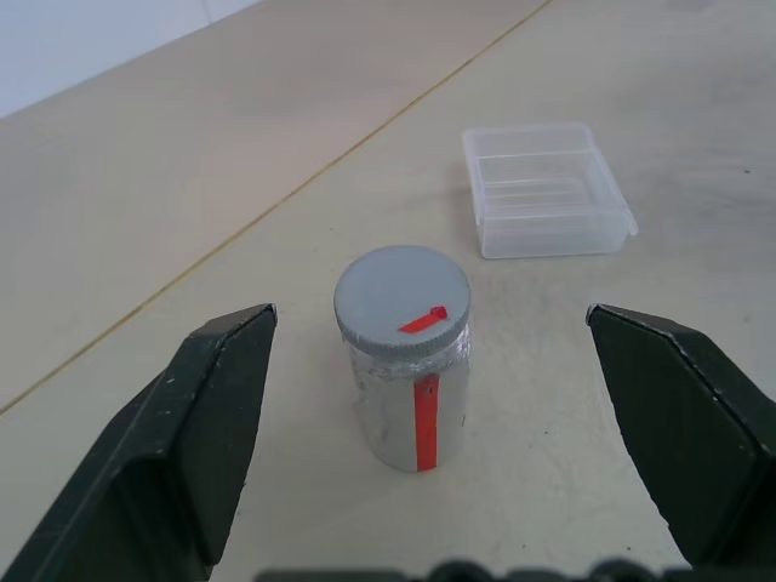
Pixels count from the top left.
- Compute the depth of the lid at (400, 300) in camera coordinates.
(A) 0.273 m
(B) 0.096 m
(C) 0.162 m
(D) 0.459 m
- (C)
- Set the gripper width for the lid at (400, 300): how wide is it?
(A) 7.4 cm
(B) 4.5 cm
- (B)
